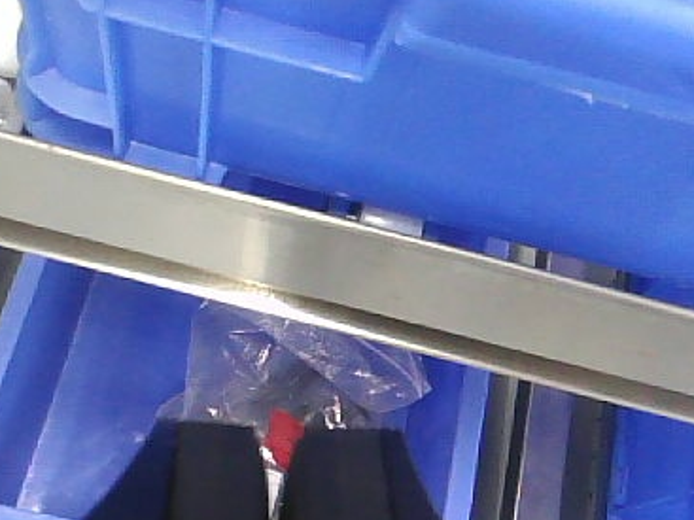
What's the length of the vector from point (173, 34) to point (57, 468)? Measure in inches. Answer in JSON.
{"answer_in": 23.3}

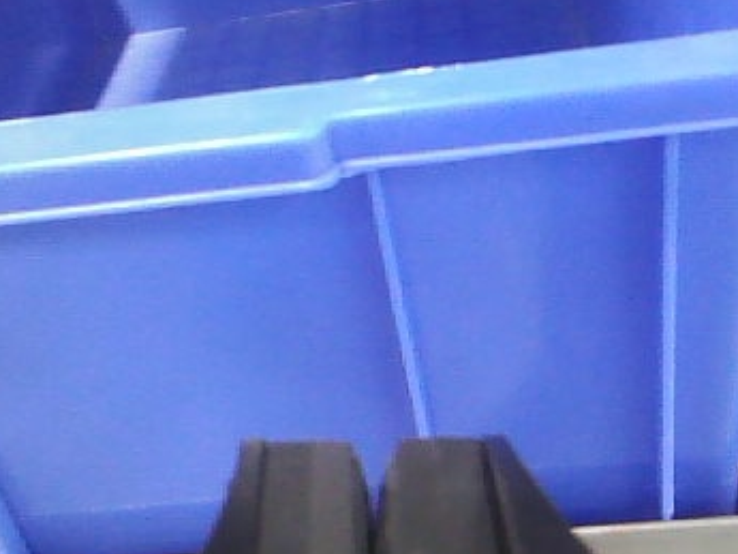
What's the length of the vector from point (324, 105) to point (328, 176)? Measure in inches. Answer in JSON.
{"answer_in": 0.6}

